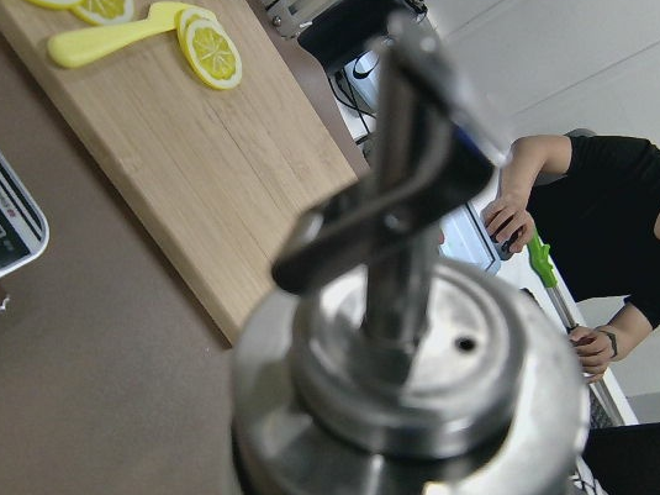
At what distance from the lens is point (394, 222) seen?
114 millimetres

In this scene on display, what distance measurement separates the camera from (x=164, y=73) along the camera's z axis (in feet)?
1.363

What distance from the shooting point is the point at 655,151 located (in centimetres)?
136.0

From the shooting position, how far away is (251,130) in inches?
18.44

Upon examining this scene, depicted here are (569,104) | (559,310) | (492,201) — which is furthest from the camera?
(569,104)

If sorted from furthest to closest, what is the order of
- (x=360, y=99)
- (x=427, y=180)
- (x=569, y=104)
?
(x=569, y=104) → (x=360, y=99) → (x=427, y=180)

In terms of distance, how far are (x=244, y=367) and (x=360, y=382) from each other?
3.2cm

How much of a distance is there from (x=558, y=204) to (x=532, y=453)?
4.808 ft

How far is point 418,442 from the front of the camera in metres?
0.120

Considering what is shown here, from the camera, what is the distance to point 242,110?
468mm

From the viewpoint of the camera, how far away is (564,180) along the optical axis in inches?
57.32

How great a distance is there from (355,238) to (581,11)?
244.3 centimetres

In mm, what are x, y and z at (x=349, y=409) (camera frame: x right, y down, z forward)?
(4, 35, 124)

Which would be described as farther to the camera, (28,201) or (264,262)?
(264,262)

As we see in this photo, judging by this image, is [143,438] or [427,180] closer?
[427,180]

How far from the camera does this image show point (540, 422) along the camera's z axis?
129mm

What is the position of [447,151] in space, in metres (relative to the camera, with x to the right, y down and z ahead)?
(0.022, -0.018, 0.106)

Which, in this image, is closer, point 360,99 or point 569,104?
point 360,99

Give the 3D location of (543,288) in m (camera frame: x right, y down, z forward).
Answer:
(0.451, 0.086, 1.214)

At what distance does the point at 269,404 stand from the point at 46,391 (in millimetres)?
214

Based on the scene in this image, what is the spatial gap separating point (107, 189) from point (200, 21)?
168 mm

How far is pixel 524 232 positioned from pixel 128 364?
0.891 meters

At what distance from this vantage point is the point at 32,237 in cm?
29.7
